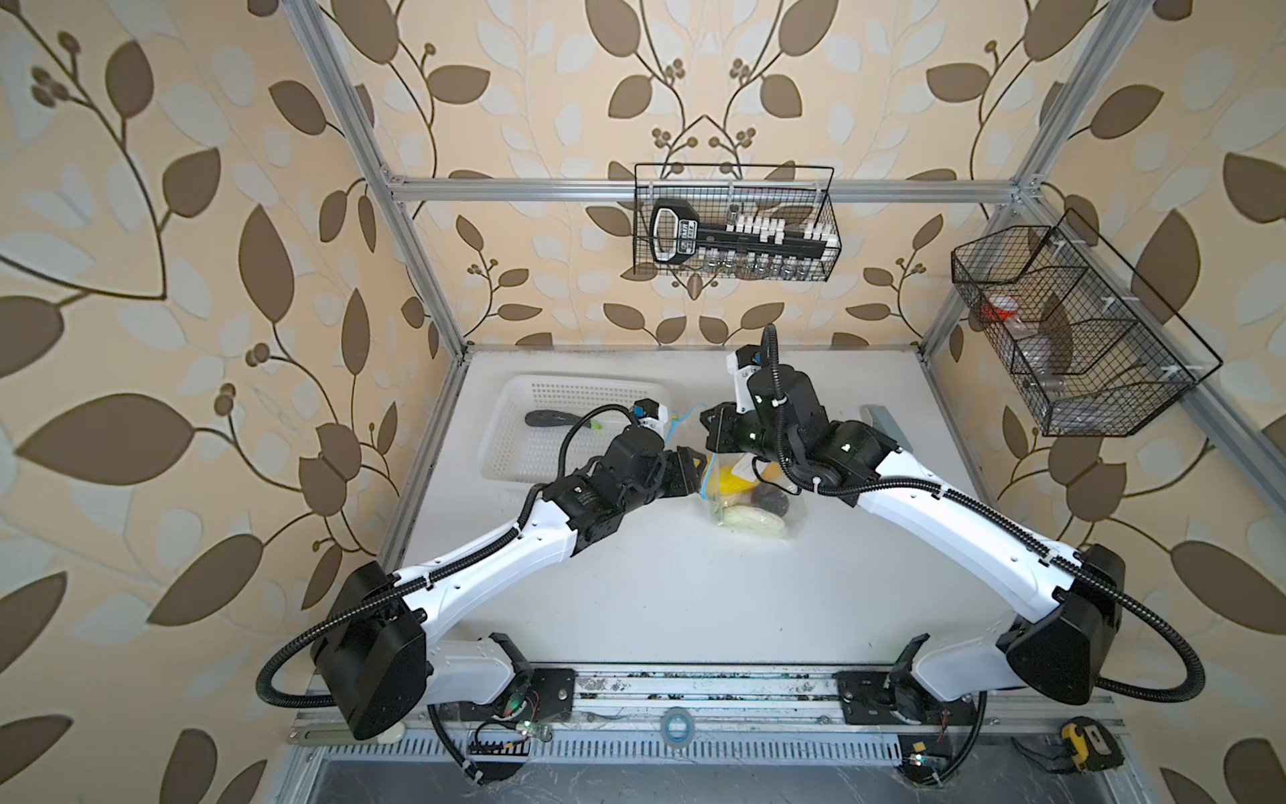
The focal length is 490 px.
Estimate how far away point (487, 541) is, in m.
0.499
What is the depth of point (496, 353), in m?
1.229
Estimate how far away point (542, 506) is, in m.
0.560
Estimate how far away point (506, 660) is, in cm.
64.5
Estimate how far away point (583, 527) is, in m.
0.549
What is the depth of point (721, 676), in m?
0.783
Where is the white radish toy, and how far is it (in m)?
(761, 522), 0.880 m
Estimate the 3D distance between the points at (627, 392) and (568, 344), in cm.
31.4
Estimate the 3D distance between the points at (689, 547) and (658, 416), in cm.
31.5
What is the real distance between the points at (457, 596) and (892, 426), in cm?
88.6
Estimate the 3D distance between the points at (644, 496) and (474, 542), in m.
0.231
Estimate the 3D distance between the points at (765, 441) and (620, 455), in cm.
17.8
